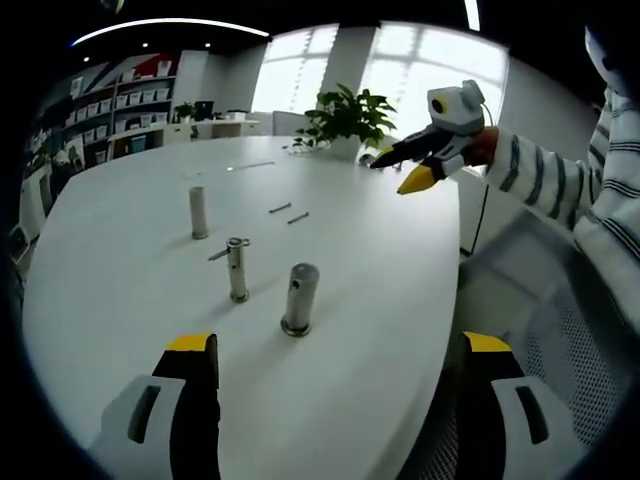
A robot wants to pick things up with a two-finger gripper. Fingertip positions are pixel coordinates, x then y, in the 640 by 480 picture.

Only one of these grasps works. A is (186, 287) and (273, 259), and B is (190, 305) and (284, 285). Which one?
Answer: A

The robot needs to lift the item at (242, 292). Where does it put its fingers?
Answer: [[199, 266], [270, 279]]

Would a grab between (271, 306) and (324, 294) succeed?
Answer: Yes

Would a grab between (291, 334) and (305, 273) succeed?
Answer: Yes

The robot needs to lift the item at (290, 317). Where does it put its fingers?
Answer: [[273, 295], [326, 305]]

